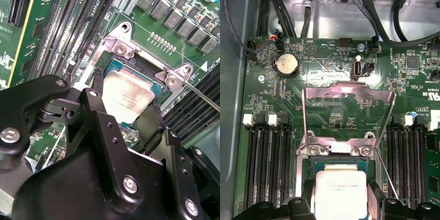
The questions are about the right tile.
The point at 409,48 and the point at 286,173 differ in depth, and the closer of them is the point at 286,173.
From the bare green circuit board at pixel 414,82 to the point at 387,211 it is 12.6 cm.
Between the point at 409,48 and the point at 303,176, the distance is 16.1 cm.
In terms of distance to the camera, between the point at 376,14 and the bare green circuit board at pixel 414,82 the larger belongs to the bare green circuit board at pixel 414,82.
Measured from the camera, the closer of the point at 384,154 and the point at 387,211 is the point at 387,211.
The scene depth at the point at 303,176 is 15.9 cm.
In camera coordinates, the point at 319,125 has a depth of 16.8 cm.
